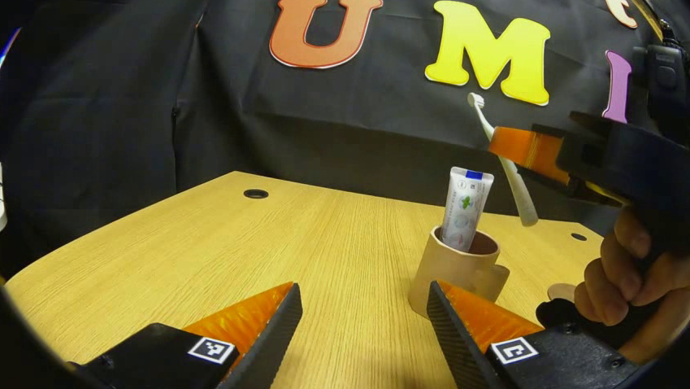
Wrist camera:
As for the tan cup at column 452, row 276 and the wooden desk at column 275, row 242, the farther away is the wooden desk.
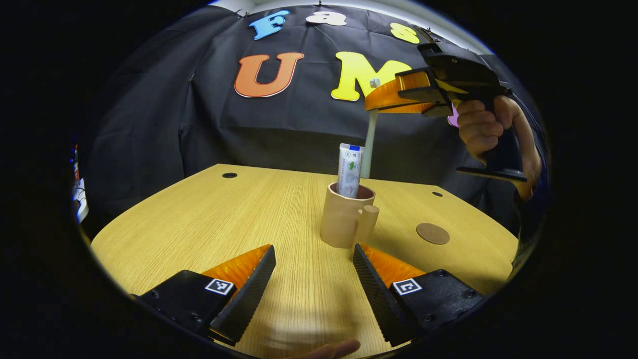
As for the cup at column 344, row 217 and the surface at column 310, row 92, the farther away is the surface at column 310, row 92.
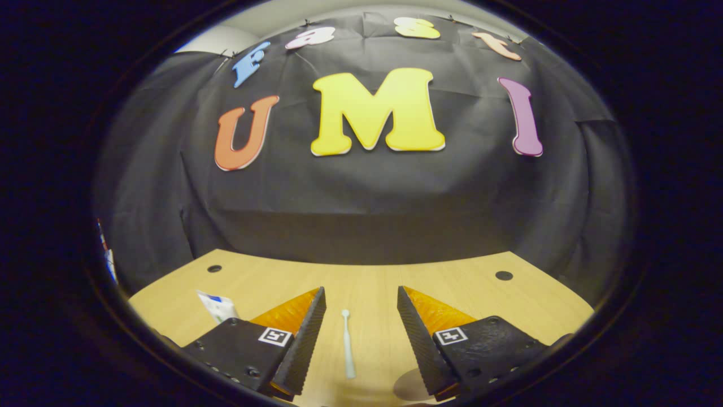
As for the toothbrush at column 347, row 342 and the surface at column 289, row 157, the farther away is the surface at column 289, row 157.
